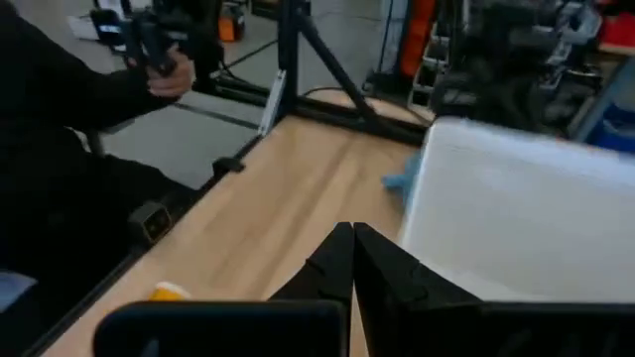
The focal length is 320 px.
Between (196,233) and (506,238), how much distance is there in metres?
0.43

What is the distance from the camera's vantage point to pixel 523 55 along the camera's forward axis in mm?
398

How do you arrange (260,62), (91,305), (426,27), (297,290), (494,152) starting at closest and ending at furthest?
(297,290) → (494,152) → (91,305) → (426,27) → (260,62)

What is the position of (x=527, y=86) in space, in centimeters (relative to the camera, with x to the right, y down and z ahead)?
(26.3, -11.8, 40.2)

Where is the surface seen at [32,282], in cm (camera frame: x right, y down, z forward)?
(-52.2, 18.5, 58.0)

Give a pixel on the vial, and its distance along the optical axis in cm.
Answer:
(170, 291), 38.5 cm

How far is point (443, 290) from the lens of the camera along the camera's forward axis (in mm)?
61

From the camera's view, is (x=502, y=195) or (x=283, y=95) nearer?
(x=502, y=195)

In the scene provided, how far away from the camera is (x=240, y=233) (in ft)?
1.64

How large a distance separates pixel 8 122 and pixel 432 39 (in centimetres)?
218.3

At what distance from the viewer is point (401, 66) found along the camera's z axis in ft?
8.27

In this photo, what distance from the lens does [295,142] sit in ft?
2.28

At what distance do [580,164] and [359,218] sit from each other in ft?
0.99

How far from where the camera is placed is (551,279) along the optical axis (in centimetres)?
38.1

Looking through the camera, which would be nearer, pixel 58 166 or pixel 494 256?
pixel 494 256

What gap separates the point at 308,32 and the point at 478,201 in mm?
487

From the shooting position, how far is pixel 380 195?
57.9 cm

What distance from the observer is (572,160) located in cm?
31.4
